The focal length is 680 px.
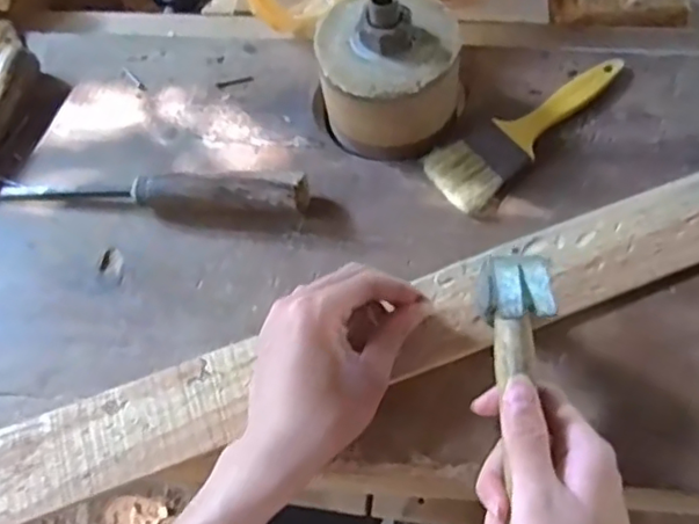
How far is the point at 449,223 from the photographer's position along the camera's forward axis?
0.484 metres

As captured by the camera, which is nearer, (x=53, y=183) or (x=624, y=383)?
(x=624, y=383)

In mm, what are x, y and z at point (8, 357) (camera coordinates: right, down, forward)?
(-232, 65, 478)

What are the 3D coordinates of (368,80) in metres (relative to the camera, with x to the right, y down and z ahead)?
(0.013, -0.121, 0.455)

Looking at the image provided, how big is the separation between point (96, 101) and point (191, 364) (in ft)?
0.836

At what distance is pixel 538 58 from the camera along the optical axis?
54.2cm

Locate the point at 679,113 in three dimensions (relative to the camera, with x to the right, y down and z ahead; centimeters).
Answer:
(25.1, -11.3, 50.5)

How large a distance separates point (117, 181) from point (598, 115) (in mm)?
369

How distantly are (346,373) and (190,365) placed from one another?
4.71 inches

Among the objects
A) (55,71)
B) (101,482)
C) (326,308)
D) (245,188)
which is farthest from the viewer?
(55,71)

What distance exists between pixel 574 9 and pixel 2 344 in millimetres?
550

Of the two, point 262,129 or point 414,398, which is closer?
point 414,398

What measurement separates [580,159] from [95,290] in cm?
36.3

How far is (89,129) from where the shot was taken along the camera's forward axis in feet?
1.834

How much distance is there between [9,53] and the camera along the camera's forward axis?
56.0 centimetres

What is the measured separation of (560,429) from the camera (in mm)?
361

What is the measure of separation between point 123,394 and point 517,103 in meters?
0.356

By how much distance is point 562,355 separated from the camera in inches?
17.03

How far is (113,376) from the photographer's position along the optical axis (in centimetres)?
46.4

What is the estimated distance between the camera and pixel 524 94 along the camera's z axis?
528 millimetres

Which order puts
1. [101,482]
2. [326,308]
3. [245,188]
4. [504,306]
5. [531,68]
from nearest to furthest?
[504,306], [326,308], [101,482], [245,188], [531,68]

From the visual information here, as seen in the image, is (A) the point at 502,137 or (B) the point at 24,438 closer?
(B) the point at 24,438

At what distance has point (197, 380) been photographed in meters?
0.447
